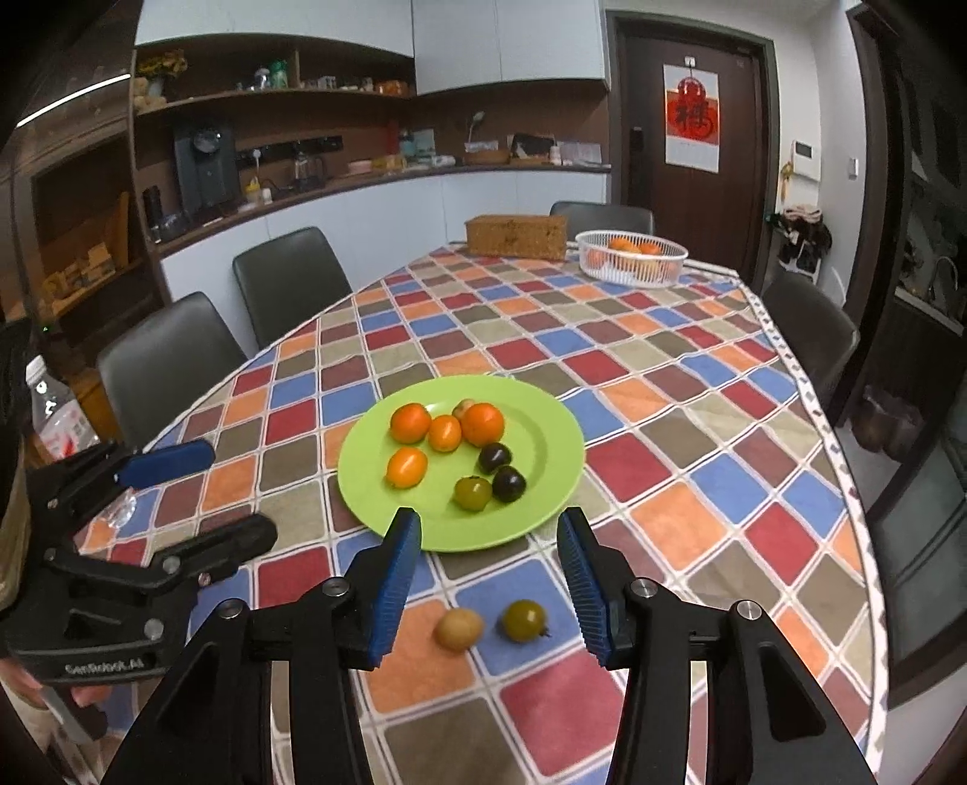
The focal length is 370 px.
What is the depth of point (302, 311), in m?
1.03
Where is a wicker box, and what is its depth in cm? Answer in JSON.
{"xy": [491, 235], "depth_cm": 87.3}
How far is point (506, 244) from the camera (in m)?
0.87
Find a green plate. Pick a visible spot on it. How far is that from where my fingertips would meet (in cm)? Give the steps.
Where the fingertips would meet: at (492, 518), depth ~ 12.9 cm
Green plate: at (542, 434), depth ~ 34.3 cm
Ahead = object depth - fingertip depth = 34.3 - 12.9 = 21.4 cm
Right of the fingertips ~ 4.8 cm
Down from the fingertips ~ -1.9 cm
Total distance = sqrt(ahead**2 + right**2 + down**2) = sqrt(21.4**2 + 4.8**2 + (-1.9)**2) = 22.0 cm
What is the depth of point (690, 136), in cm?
145.9
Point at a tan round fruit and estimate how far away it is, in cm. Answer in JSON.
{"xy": [458, 628], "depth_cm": 19.5}
